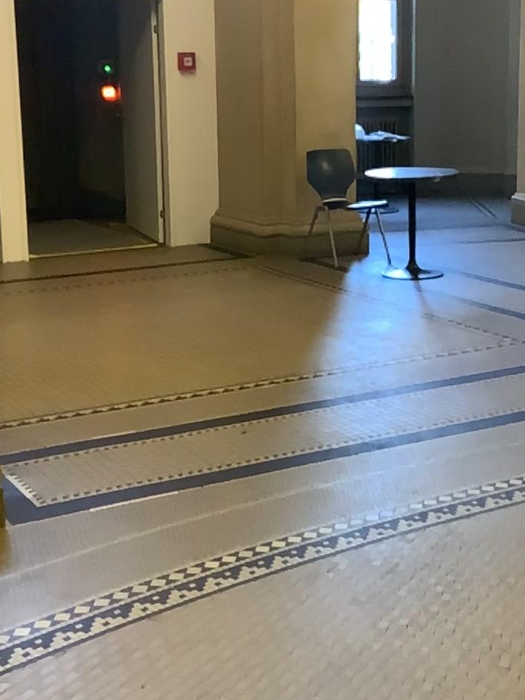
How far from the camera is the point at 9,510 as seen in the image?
417cm

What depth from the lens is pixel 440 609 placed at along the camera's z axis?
3.42 meters

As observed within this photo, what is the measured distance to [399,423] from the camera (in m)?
4.97

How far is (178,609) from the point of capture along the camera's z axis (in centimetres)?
346

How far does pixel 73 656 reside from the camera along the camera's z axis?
3.21 metres

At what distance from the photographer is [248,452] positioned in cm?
470
